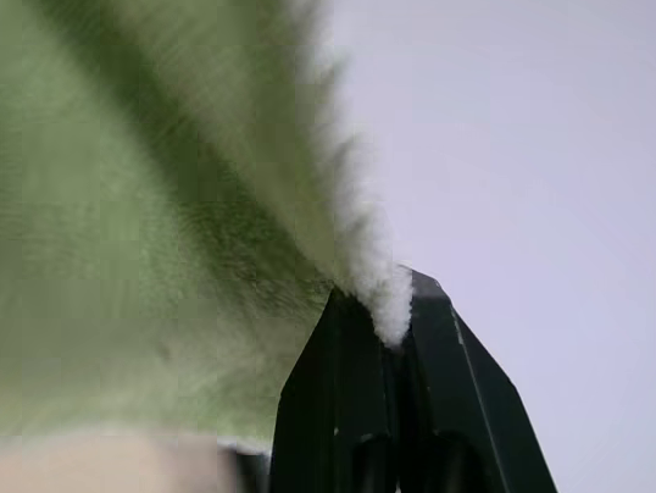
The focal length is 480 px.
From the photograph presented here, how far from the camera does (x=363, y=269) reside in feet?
0.255

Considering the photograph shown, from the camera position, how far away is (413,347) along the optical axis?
0.067 m

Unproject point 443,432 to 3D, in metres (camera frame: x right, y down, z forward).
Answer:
(0.014, 0.023, 0.059)

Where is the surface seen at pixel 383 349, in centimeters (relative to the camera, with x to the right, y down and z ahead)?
(0.8, 1.5, 6.9)

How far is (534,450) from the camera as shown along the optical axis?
0.061m

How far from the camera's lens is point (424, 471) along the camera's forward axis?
62 mm

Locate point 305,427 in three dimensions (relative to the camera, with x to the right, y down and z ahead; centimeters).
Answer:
(-0.3, 2.3, 6.1)

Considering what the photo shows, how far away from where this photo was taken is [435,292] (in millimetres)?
77

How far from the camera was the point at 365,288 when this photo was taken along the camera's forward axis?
74 mm

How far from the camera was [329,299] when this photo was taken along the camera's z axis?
0.249 ft

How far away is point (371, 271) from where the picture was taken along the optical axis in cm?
7.7

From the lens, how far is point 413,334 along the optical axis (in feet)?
0.223
